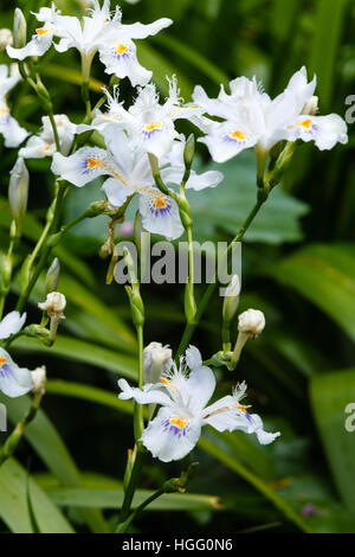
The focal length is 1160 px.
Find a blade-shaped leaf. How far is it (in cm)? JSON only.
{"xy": [82, 354], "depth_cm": 48.9}
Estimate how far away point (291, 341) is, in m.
0.672
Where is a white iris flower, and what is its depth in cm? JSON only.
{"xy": [191, 409], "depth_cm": 34.7}
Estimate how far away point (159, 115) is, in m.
0.360
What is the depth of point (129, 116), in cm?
35.9
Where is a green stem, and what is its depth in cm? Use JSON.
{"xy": [213, 282], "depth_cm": 34.7}
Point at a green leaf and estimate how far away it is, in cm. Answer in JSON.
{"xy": [140, 497], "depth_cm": 46.1}
